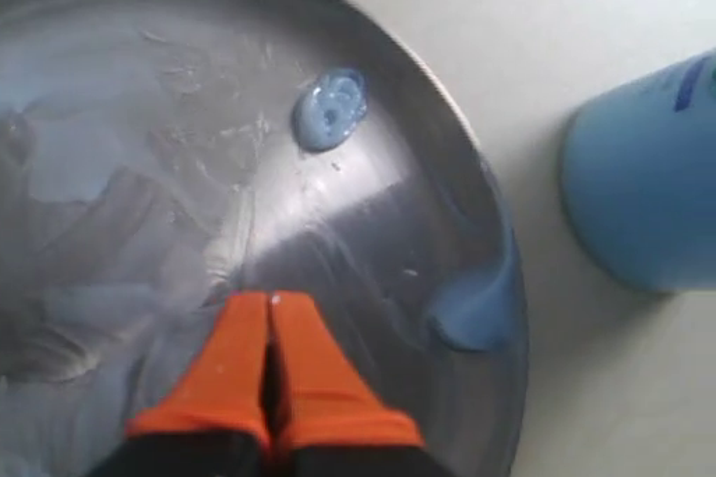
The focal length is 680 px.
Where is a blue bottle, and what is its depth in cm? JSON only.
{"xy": [639, 145], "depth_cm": 24.5}
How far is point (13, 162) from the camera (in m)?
0.221
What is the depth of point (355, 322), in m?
0.244
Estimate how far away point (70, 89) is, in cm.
23.2
